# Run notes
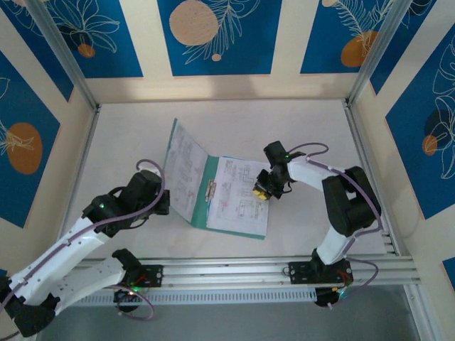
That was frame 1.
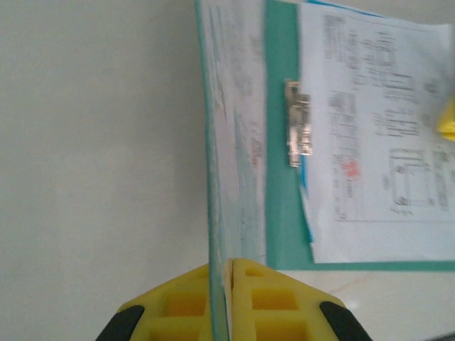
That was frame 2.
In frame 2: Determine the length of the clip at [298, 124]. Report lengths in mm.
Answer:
roughly 96 millimeters
